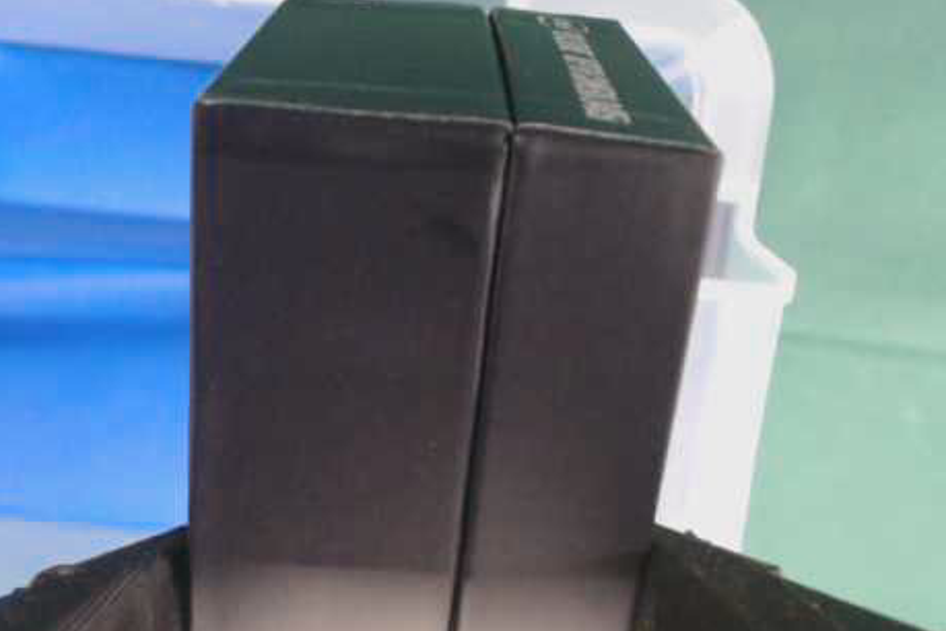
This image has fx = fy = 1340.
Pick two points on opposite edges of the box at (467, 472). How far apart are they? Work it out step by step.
Physical size ≈ 4.7 cm
Edges: (190, 468), (662, 475)
Size in pixels = √((662 − 190)² + (475 − 468)²) = 472 px
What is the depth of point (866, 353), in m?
0.446
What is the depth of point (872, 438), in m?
0.453
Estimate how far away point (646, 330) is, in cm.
12.5
